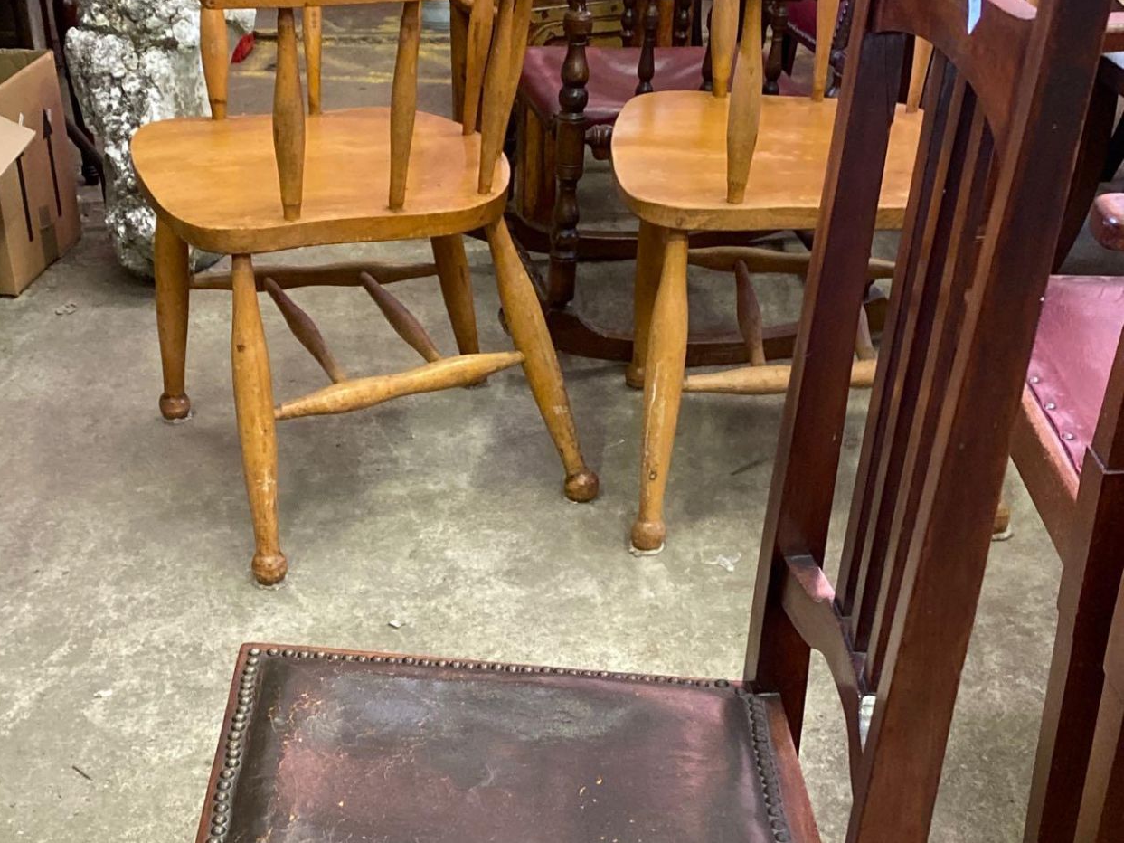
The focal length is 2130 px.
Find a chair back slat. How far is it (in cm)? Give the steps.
Location: (929, 373)
Endpoints: (871, 686), (970, 87)
Apparent size = √((970 − 871)² + (686 − 87)²) = 607 px
Physical size ≈ 34.2 cm
Distance = focal length × physical size ÷ apparent size = 2130 × 34.2 ÷ 607 = 120.0 cm
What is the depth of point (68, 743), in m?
2.116
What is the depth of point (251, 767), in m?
1.401
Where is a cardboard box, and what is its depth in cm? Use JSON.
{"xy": [39, 168], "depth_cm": 319.9}
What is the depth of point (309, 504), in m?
2.578
